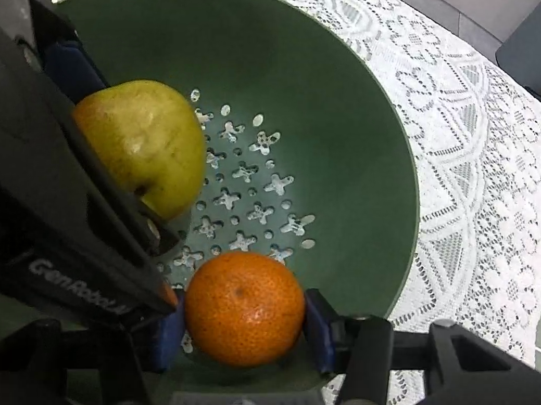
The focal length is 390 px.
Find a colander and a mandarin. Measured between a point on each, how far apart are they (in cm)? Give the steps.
Colander: at (310, 183), depth ≈ 22.1 cm
Mandarin: at (243, 300), depth ≈ 12.3 cm
Gap across the image ≈ 5.7 cm
Depth gap = 22.1 - 12.3 = 9.8 cm
Distance = sqrt(gap across the image^2 + depth gap^2) = sqrt(5.7^2 + 9.8^2) = 11.3 cm
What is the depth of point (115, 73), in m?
0.203
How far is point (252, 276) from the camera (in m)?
0.129
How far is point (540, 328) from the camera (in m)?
0.236
